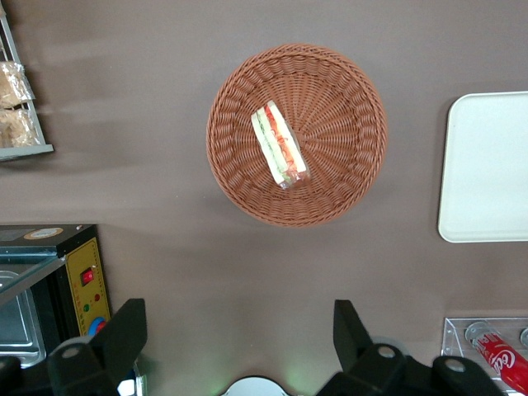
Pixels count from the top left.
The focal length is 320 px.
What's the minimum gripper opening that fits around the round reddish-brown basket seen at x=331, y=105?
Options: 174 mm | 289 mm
289 mm
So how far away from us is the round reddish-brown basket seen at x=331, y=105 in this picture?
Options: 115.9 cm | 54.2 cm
54.2 cm
